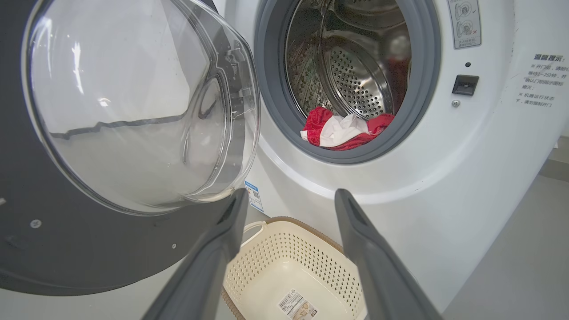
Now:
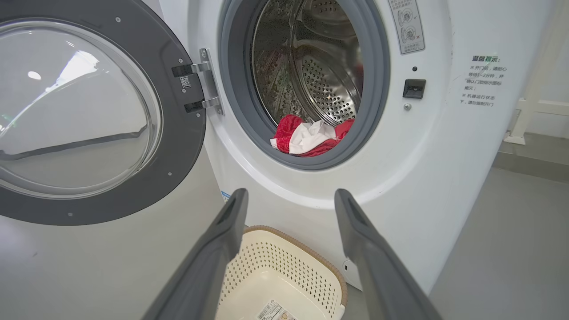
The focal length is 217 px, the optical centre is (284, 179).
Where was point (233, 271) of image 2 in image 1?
[254, 260]
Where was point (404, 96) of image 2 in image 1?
[454, 92]
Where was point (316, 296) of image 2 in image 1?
[337, 289]
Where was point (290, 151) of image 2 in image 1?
[321, 144]
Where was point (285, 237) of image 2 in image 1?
[309, 229]
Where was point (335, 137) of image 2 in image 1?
[368, 131]
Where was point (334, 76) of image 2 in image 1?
[364, 68]
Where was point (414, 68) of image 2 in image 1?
[467, 64]
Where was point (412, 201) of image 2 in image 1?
[451, 200]
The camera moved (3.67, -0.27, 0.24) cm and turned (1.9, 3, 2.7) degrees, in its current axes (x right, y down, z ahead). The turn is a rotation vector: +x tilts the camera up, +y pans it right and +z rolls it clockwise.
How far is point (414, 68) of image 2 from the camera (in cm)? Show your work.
In image 1: (467, 64)
Lens distortion: too large to triangulate
Depth ≈ 24.6 cm
